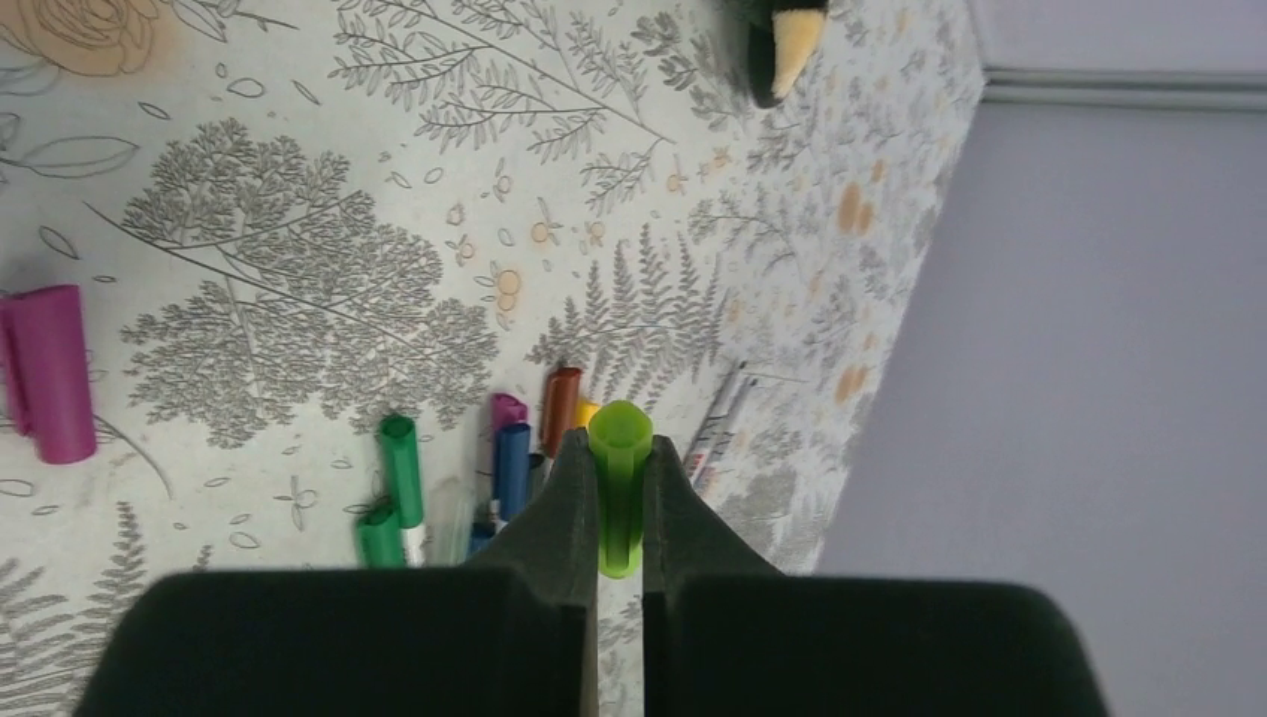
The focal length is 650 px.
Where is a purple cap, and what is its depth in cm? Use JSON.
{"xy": [41, 314], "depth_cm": 13.8}
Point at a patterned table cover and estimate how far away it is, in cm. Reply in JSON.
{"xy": [380, 202], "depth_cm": 20.0}
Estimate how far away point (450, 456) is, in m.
0.253
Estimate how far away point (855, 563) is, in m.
0.729
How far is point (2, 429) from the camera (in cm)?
14.6
